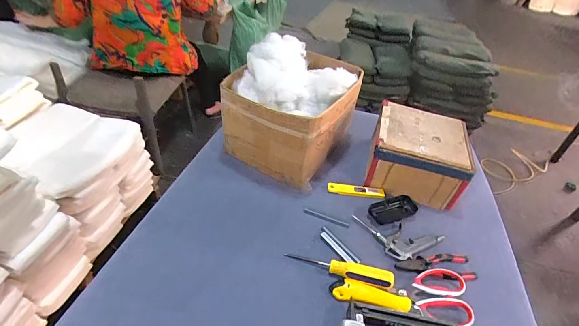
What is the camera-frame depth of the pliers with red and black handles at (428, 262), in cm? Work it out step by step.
Opposite edges: (394, 264), (477, 276)
True span across the line of sight ≈ 16.0 cm
Span in pixels = √((477 − 394)² + (276 − 264)²) = 84 px
Focal length ≈ 310 px
Distance from the camera = focal length × true span / span in pixels = 310 × 16.0 / 84 = 59.0 cm
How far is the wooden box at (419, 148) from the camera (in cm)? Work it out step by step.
Opposite edges: (372, 144), (475, 172)
True span across the line of sight ≈ 26.3 cm
Span in pixels = √((475 − 372)² + (172 − 144)²) = 107 px
Distance from the camera = focal length × true span / span in pixels = 310 × 26.3 / 107 = 76.2 cm
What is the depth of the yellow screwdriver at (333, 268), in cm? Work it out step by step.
Opposite edges: (284, 254), (395, 282)
True span across the line of sight ≈ 20.8 cm
Span in pixels = √((395 − 284)² + (282 − 254)²) = 114 px
Distance from the camera = focal length × true span / span in pixels = 310 × 20.8 / 114 = 56.6 cm
